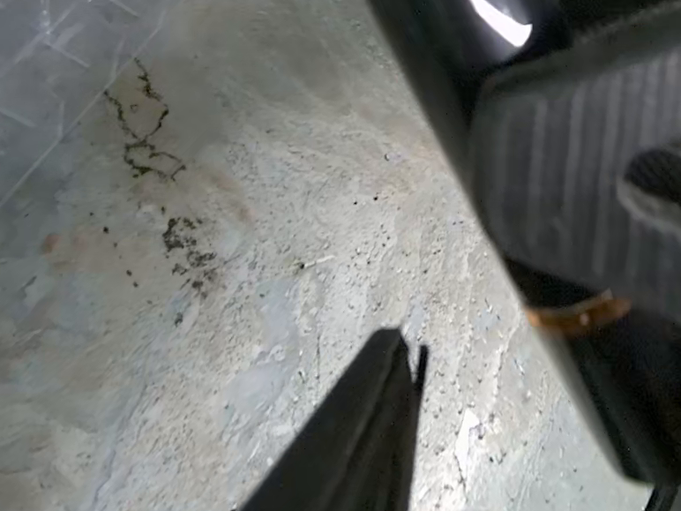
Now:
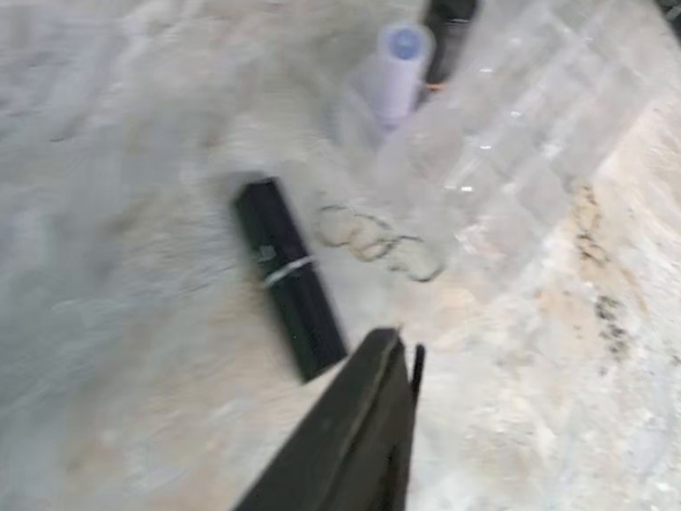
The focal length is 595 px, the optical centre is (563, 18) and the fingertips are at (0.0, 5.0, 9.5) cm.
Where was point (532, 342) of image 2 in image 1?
[39, 317]
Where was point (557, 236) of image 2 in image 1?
[85, 154]
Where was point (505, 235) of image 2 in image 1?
out of view
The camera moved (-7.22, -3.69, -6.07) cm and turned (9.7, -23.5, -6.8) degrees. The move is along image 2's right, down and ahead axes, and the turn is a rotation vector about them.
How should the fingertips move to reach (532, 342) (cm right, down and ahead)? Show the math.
Same point in image 1: (39, 317)
Lens distortion: small
Corrected for the turn = (39, 317) rotated by (-9.7, 23.5, 6.8) degrees = (318, 322)
Parallax in x = 318 − 532 = -214 px
Pixels from centre = 318 − 563 = -245 px
Depth = (focal length × move right − pixels from centre × move ahead) ÷ parallax = (595 × (-7.22) − (-245) × (-6.07)) ÷ (-214) = (-4295.9 − 1487.15) ÷ (-214) = -5783.05 ÷ (-214) = 27.0 cm
Right of the camera ≈ -1.4 cm
Down from the camera ≈ 13.7 cm
From the fingertips = (right, down, depth) − fingertips = (-1.4, 13.7, 27.0) − (0.0, 5.0, 9.5) = (-1.4, 8.7, 17.5) cm
Between the fingers? no
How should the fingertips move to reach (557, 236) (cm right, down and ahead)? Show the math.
Same point in image 1: (85, 154)
Lens distortion: small
Corrected for the turn = (85, 154) rotated by (-9.7, 23.5, 6.8) degrees = (374, 190)
Parallax in x = 374 − 557 = -183 px
Pixels from centre = 374 − 563 = -189 px
Depth = (focal length × move right − pixels from centre × move ahead) ÷ parallax = (595 × (-7.22) − (-189) × (-6.07)) ÷ (-183) = (-4295.9 − 1147.23) ÷ (-183) = -5443.13 ÷ (-183) = 29.7 cm
Right of the camera ≈ -0.3 cm
Down from the camera ≈ 10.2 cm
From the fingertips = (right, down, depth) − fingertips = (-0.3, 10.2, 29.7) − (0.0, 5.0, 9.5) = (-0.3, 5.2, 20.2) cm
Between the fingers? no
